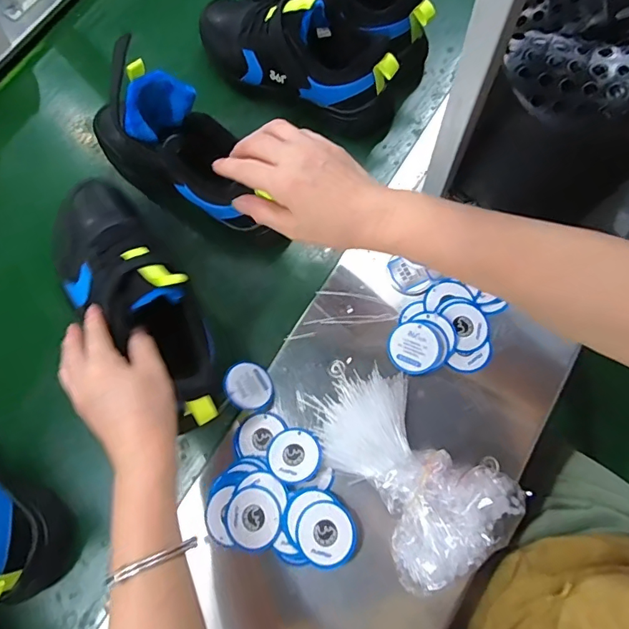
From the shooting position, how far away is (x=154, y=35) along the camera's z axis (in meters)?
0.63

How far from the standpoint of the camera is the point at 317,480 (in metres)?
0.44

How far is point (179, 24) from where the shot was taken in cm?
63.9

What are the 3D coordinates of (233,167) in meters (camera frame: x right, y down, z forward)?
(-0.065, -0.118, 0.349)

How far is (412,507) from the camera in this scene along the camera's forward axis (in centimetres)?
40.1

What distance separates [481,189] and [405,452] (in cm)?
27.5

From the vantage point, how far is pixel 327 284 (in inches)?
18.96

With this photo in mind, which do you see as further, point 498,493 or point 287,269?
point 287,269

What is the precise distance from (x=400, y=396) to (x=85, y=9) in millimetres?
715

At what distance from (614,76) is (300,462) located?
403mm

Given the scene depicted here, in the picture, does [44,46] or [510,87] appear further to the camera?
[44,46]

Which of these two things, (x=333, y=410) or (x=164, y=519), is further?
(x=333, y=410)

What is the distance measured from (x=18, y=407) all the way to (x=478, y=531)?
0.48 metres

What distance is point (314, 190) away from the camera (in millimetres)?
316

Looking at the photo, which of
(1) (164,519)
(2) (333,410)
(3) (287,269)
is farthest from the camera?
(3) (287,269)

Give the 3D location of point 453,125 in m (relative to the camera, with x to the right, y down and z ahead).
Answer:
(0.110, -0.151, 0.351)

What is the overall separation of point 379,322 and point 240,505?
0.21m

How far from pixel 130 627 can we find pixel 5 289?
41.5 cm

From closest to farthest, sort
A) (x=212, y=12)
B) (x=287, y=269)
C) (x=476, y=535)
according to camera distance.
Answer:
(x=476, y=535), (x=287, y=269), (x=212, y=12)

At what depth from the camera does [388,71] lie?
467 mm

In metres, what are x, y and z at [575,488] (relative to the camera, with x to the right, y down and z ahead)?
(0.276, 0.181, 0.529)

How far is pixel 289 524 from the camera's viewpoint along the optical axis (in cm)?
41.3

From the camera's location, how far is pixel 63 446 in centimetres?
51.7
